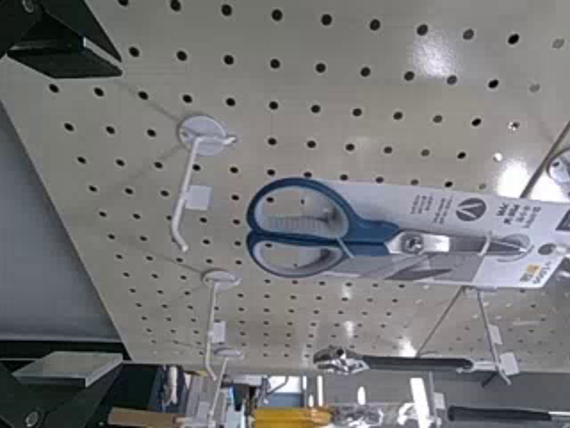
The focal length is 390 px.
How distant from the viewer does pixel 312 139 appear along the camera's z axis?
11.14 inches

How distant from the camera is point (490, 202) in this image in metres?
0.214

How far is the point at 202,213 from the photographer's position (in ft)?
1.111

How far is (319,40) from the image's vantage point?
233mm

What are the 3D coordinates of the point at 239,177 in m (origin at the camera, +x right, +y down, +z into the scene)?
(-0.035, -0.029, 0.310)

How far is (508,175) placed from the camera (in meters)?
0.300

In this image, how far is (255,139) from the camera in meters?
0.285

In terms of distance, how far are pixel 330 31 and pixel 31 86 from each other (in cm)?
19.7

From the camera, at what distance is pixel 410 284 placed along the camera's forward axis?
0.408 meters

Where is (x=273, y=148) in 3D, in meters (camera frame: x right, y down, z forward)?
(-0.008, -0.048, 0.289)

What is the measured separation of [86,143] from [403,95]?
0.229 metres

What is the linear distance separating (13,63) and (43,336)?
44.8 centimetres

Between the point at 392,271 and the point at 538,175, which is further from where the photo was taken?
the point at 538,175

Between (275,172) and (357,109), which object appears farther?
(275,172)

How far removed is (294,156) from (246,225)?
0.088 metres

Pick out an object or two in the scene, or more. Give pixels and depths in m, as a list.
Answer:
- blue scissors (392, 236): 0.227 m

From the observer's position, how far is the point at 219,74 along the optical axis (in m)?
0.251

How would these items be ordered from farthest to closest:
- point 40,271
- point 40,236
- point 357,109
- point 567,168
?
point 40,271 → point 40,236 → point 567,168 → point 357,109
